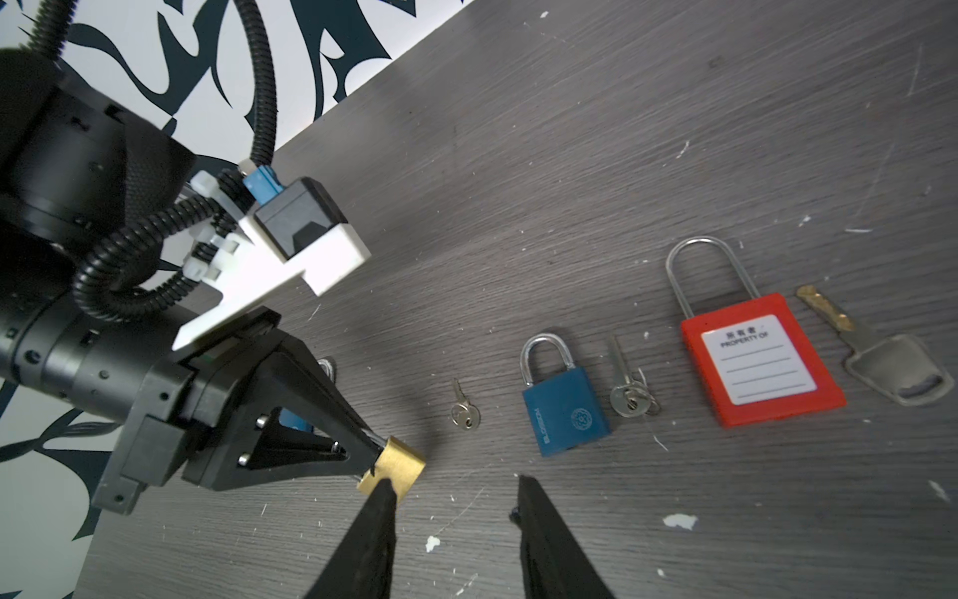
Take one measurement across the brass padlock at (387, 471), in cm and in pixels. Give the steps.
True size ≈ 2.6 cm
Edge pixels: (375, 463), (411, 487)
Size in the image = √((411 - 375)² + (487 - 463)²) = 43 px
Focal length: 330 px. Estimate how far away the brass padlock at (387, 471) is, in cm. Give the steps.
Distance from the camera = focal length × true size / size in the image = 330 × 2.6 / 43 = 20.0 cm
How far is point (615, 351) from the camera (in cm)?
18.6
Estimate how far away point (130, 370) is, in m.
0.148
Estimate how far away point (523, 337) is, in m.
0.221
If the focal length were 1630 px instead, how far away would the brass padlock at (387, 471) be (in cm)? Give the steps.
Distance from the camera = focal length × true size / size in the image = 1630 × 2.6 / 43 = 98.6 cm
